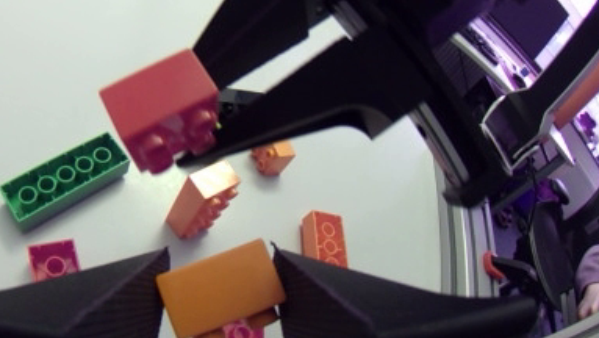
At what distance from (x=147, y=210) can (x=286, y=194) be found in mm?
130

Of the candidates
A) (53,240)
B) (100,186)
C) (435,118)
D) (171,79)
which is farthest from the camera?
(100,186)

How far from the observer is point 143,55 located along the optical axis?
331 millimetres

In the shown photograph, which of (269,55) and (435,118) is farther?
(269,55)

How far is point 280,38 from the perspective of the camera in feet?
0.461

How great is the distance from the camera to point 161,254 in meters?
0.093

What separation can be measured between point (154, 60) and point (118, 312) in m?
0.335

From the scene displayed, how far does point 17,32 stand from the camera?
260 millimetres

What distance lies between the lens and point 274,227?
11.83 inches

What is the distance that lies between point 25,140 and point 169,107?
0.213m

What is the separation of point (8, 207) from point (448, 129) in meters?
0.247

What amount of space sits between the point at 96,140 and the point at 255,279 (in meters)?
0.201

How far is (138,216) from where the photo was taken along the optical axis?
240mm

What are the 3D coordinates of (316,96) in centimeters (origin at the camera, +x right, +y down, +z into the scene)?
(0.6, -2.2, 10.9)

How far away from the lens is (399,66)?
10.8cm

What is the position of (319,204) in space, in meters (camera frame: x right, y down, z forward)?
(0.020, 0.034, 0.343)

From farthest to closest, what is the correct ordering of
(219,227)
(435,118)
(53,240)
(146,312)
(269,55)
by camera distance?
(219,227)
(53,240)
(269,55)
(435,118)
(146,312)

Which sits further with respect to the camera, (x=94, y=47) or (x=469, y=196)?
(x=94, y=47)

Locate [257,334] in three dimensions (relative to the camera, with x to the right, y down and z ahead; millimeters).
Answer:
(-25, 115, 230)

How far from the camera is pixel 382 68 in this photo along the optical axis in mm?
108

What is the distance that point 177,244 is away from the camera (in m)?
0.245

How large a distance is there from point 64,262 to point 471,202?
21.3 centimetres

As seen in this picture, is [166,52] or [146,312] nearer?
[146,312]
